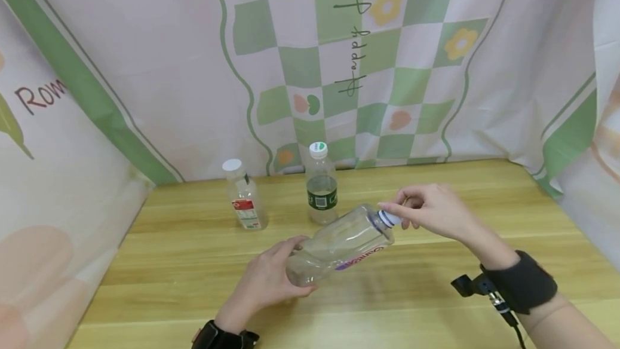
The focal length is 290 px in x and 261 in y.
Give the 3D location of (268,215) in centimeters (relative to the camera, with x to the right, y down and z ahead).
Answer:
(-10.3, 11.2, 70.0)

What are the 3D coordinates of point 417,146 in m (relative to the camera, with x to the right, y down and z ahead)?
(0.270, -0.079, 0.723)

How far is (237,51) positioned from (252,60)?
0.032 m

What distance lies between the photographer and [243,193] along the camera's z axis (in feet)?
1.942

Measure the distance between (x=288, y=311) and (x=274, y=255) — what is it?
148 millimetres

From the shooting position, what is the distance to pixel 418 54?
1.864 feet

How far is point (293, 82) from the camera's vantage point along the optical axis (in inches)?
23.80

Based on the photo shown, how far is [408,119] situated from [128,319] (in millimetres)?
730

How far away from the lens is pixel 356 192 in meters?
0.735

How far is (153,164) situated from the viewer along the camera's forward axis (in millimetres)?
737

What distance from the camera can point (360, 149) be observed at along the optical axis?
758mm

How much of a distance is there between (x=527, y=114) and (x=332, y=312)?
64.9 centimetres

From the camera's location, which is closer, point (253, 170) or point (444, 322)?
point (444, 322)

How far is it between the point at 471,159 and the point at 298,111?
496mm

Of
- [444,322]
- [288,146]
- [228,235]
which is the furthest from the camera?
[288,146]

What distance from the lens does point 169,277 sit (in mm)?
589

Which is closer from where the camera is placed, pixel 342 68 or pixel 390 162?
pixel 342 68

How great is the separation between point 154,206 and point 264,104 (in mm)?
429

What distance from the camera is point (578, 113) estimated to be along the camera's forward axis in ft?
1.832

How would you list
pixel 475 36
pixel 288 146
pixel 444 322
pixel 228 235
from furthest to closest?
pixel 288 146 → pixel 228 235 → pixel 475 36 → pixel 444 322

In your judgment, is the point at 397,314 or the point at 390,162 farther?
the point at 390,162

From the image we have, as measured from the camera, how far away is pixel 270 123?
2.237 ft

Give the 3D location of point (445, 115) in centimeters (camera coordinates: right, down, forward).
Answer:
(31.6, -15.3, 67.3)
